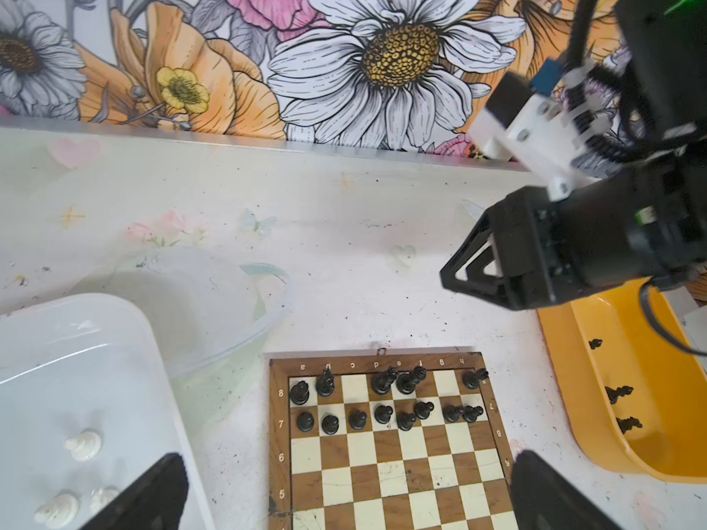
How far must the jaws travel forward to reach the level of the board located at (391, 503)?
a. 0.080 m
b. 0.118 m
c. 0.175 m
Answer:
b
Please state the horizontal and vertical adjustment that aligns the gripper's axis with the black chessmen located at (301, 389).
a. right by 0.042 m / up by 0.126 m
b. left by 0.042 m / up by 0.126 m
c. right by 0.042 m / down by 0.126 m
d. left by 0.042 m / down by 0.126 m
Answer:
d
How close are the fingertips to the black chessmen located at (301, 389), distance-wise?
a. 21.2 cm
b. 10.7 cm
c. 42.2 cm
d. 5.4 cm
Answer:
a
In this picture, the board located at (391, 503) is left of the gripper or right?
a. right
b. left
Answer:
a
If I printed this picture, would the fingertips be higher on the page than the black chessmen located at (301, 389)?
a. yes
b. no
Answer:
b
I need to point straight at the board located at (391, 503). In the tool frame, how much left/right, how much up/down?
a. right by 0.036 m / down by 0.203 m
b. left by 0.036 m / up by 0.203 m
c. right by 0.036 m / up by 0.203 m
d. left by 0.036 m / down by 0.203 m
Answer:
a
